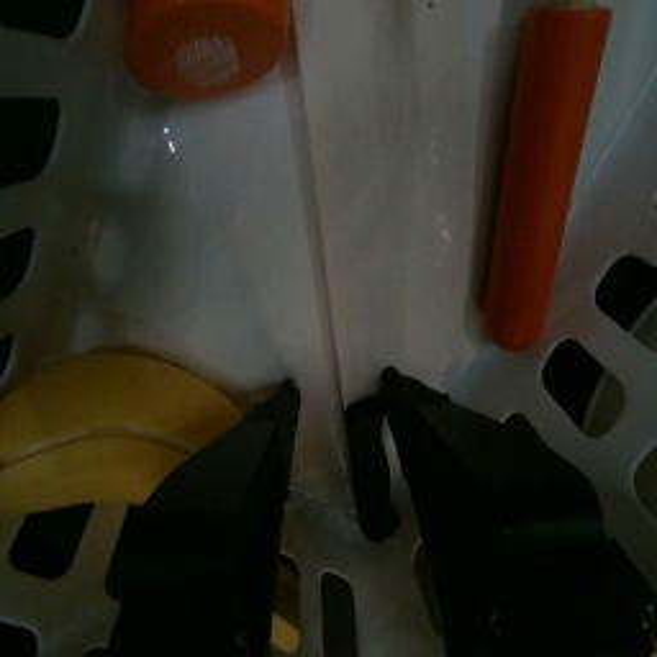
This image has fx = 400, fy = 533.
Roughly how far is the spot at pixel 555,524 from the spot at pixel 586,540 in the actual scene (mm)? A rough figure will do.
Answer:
roughly 6mm
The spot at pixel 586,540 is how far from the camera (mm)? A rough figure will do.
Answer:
roughly 71mm
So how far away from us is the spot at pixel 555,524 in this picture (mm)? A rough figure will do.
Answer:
roughly 71mm
